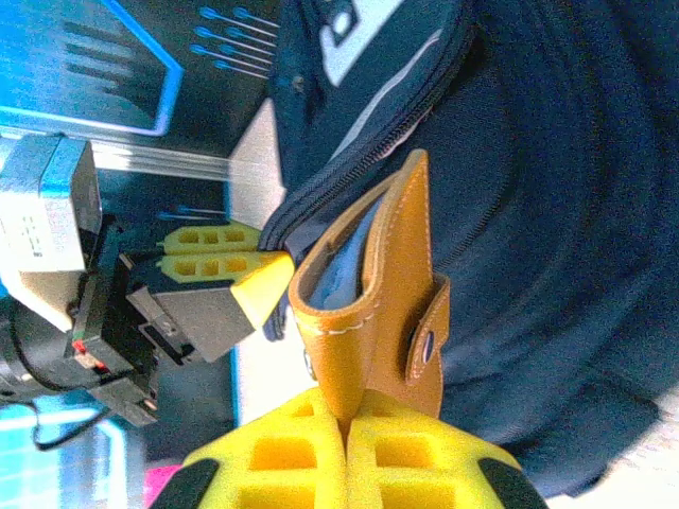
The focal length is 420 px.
How far is the spot at 14,281 from me, looking through this camera? (in meters) Estimated at 0.166 meters.
Answer this for the image: the spot at 272,364 closer to the camera than the spot at 415,229? Nope.
how far past the spot at 555,90 is the spot at 364,73, depth-wise
(in meters) 0.073 meters farther.
When you look at this photo, can you tell me which of the two, the spot at 231,195 or the spot at 585,472, is positioned farther away from the camera that took it? The spot at 231,195.
Distance, the spot at 415,229 to the spot at 231,195? (in meters) Just about 0.838 meters.
